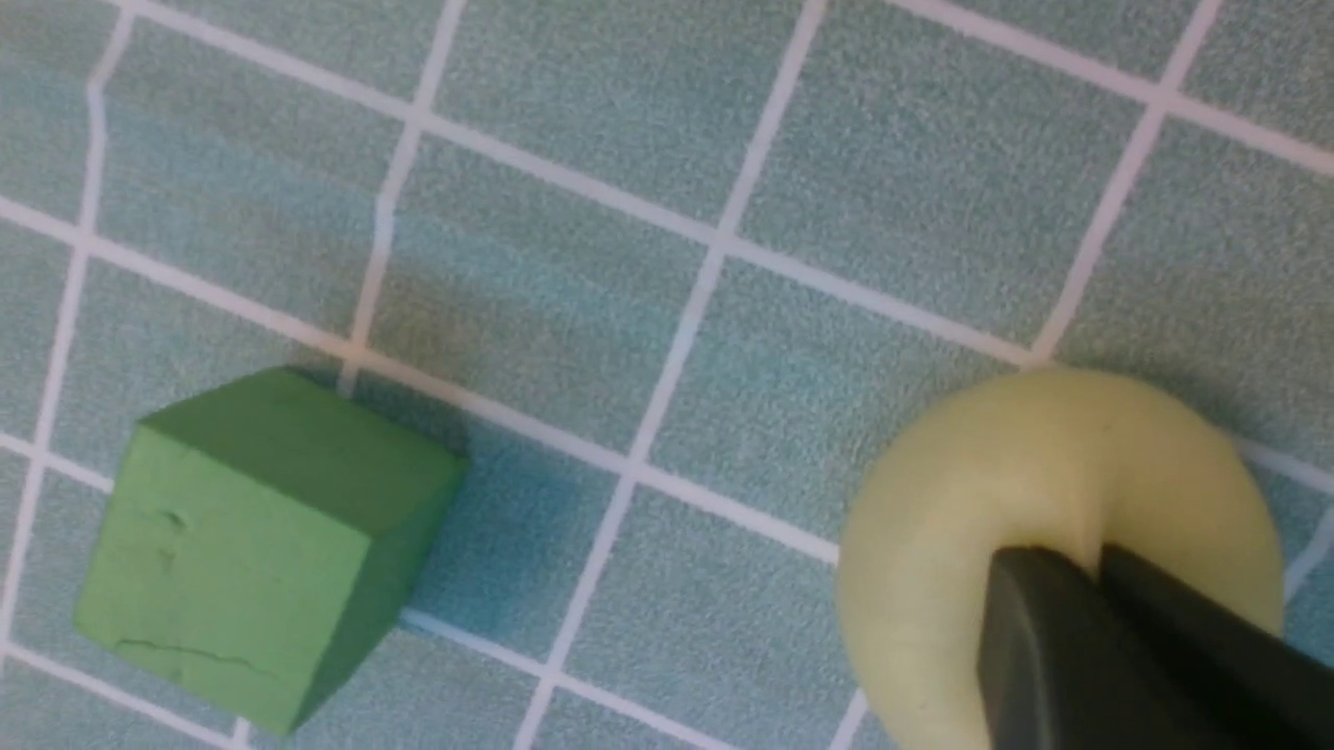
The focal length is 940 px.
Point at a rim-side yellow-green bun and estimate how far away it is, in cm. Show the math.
Pixel: (1058, 459)
Opposite edges: (841, 622), (1242, 464)
Apparent span = √((1242 - 841)² + (622 - 464)²) = 431 px
Real span ≈ 5.2 cm
Depth = focal length × real span / apparent span = 940 × 5.2 / 431 = 11.3 cm
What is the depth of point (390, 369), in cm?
15.1
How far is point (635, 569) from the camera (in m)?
0.154
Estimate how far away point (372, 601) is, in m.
0.137
